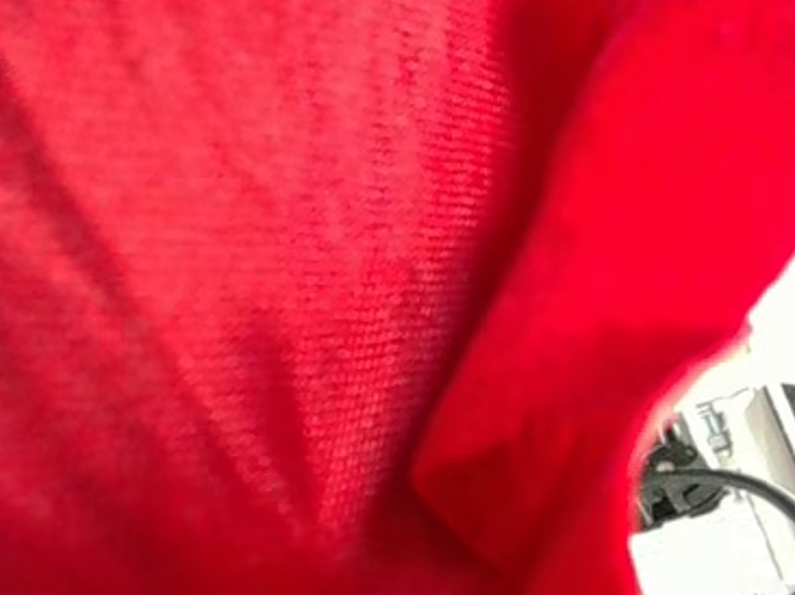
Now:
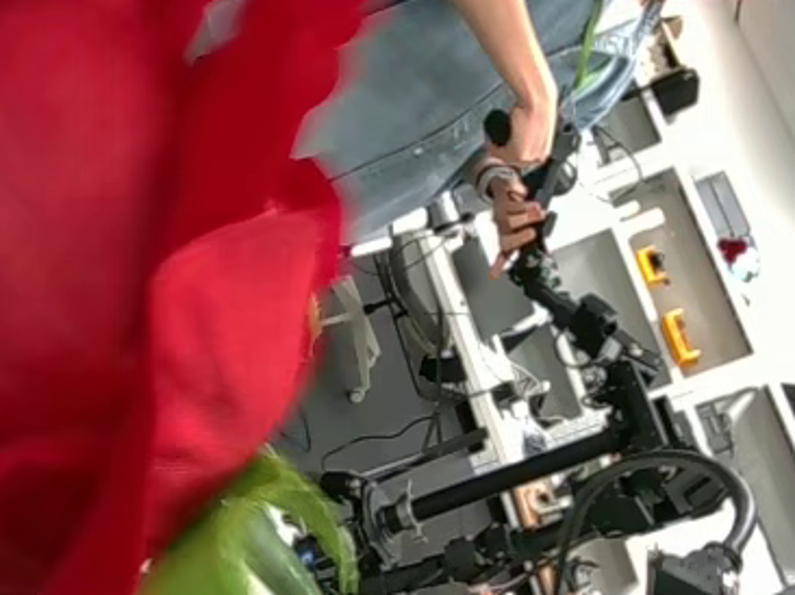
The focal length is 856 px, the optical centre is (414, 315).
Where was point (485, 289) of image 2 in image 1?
hidden
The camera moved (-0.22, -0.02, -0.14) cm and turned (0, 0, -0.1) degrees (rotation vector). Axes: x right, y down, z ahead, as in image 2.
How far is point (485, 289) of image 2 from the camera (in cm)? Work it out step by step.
Same point in image 1: hidden, so can't triangulate
Depth by eye ≈ 305.8 cm
